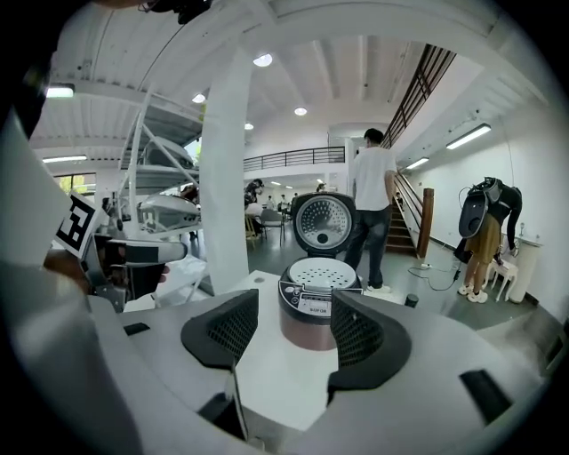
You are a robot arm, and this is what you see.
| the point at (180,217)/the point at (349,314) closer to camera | The point at (349,314). |
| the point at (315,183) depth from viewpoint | 5.920 m. |
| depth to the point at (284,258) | 2.302 m. |
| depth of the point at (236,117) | 0.790 m. |
